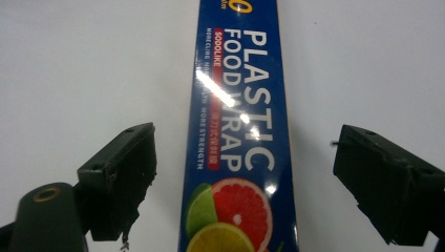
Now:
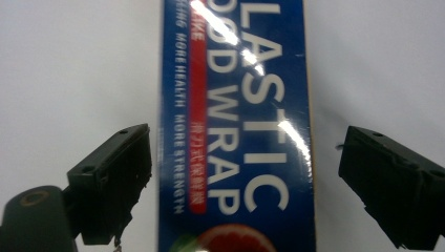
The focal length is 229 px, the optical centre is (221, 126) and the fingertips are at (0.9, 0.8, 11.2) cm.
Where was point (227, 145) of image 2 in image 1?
[234, 127]
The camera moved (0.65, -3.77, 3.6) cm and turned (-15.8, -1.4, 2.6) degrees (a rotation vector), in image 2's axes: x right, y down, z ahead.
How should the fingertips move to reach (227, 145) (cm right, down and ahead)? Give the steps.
Match in image 1: (234, 127)
Lens distortion: small
Corrected for the turn = (234, 127) rotated by (15.8, 1.4, -2.6) degrees = (239, 61)
Parallax in y = 61 - 145 = -84 px
Pixels from centre = 61 - 126 = -65 px
Depth = (focal length × move down - pixels from centre × move ahead) / parallax = (229 × (-3.77) - (-65) × 3.6) / (-84) = (-863.33 - (-234)) / (-84) = -629.33 / (-84) = 7.5 cm
Right of the camera = (x - centre x) × depth / focal length = (227 - 221) × 7.5 / 229 = 0.2 cm
Down from the camera = (y - centre y) × depth / focal length = (145 - 126) × 7.5 / 229 = 0.6 cm
Offset = (right, down, depth) - fingertips = (0.2, 0.6, 7.5) - (0.9, 0.8, 11.2) = (-0.7, -0.2, -3.7) cm
Between the fingers? maybe
